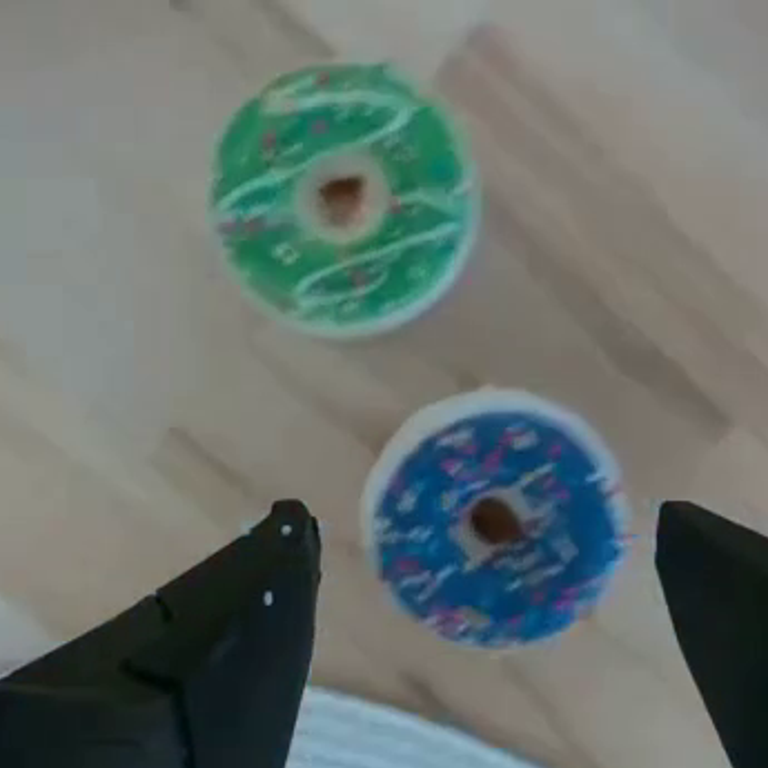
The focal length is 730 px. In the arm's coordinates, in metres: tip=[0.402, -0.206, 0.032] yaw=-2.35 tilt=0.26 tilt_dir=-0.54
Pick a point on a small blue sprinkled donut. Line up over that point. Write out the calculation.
Small blue sprinkled donut: at (490, 517)
Going straight down, the gripper lands at: (486, 496)
Offset right in the image: about 0.001 m
Offset up in the image: about -0.005 m
Image right, in the arm's axes = (cos(yaw), sin(yaw)) = (cos(-2.35), sin(-2.35)) = (-0.703, -0.711)
Image up, in the arm's axes = (-sin(yaw), cos(yaw)) = (0.711, -0.703)
Move = offset right * image right + offset up * image up = 0.001 * (-0.703, -0.711) + (-0.005) * (0.711, -0.703) = (-0.004, 0.003) m
Target = tip + move = (0.402, -0.206) + (-0.004, 0.003) = (0.398, -0.203) m
Distance to move = sqrt((-0.004)^2 + 0.003^2) = 0.005 m
Already lined up (within 0.02 m)? 0.005 < 0.02, so yes
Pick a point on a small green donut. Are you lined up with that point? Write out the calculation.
Small green donut: at (346, 203)
Going straight down, the gripper lands at: (486, 496)
Offset right in the image: about -0.026 m
Offset up in the image: about 0.052 m
Image right, in the arm's axes = (cos(yaw), sin(yaw)) = (cos(-2.35), sin(-2.35)) = (-0.703, -0.711)
Image up, in the arm's axes = (-sin(yaw), cos(yaw)) = (0.711, -0.703)
Move = offset right * image right + offset up * image up = -0.026 * (-0.703, -0.711) + 0.052 * (0.711, -0.703) = (0.055, -0.018) m
Target = tip + move = (0.402, -0.206) + (0.055, -0.018) = (0.457, -0.224) m
Distance to move = sqrt(0.055^2 + (-0.018)^2) = 0.058 m
Lined up (within 0.02 m)? 0.058 >= 0.02, so no
